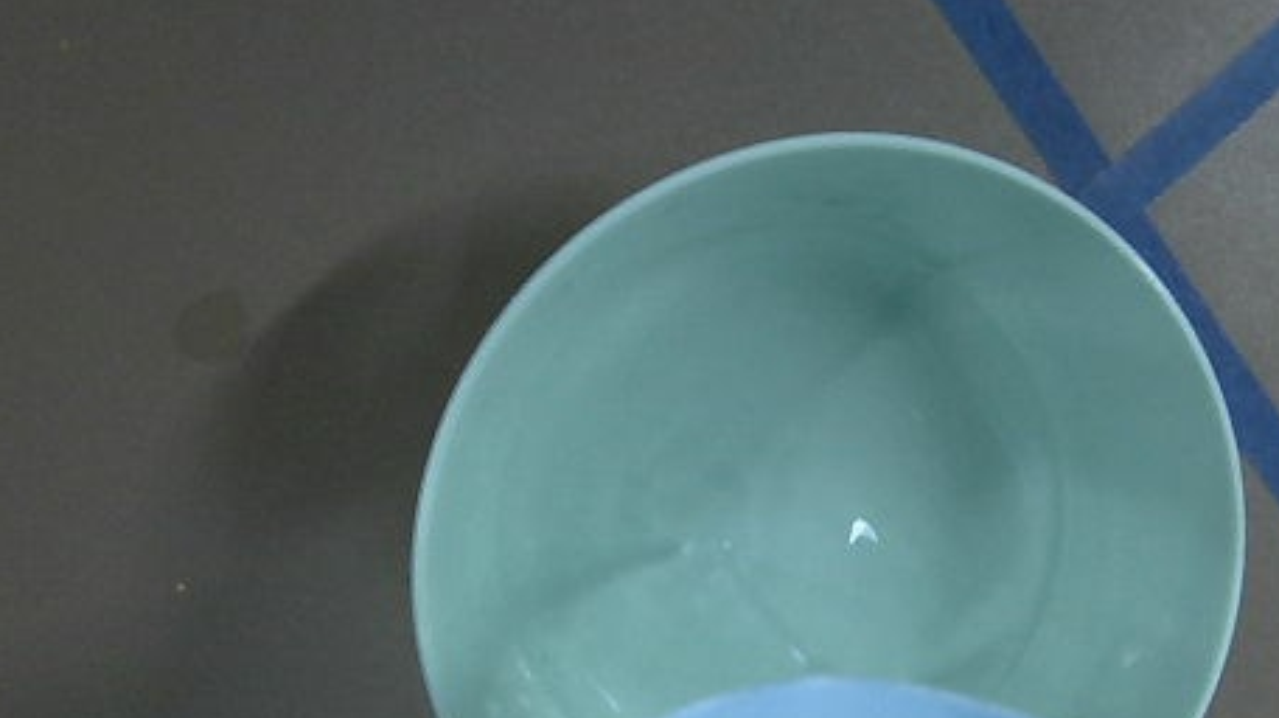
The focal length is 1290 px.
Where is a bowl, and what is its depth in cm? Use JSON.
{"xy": [848, 405], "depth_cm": 21.9}
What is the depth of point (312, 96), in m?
0.20
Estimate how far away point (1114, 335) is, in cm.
19.1
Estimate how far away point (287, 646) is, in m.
0.21
